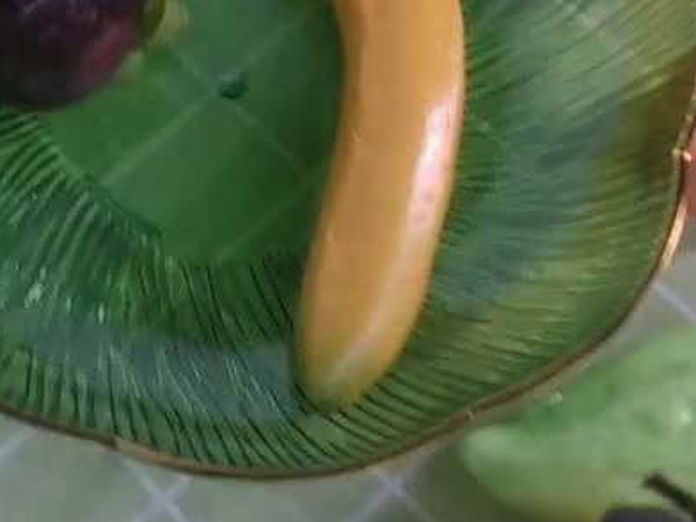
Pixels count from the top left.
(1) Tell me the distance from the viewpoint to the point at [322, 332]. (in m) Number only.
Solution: 0.420
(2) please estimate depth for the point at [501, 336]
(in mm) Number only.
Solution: 440
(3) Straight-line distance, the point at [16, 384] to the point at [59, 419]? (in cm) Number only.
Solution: 2.1
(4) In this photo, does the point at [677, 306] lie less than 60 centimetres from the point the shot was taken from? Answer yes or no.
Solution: yes
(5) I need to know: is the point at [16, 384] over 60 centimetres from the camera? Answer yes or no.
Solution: no
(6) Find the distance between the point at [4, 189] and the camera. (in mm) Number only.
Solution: 452
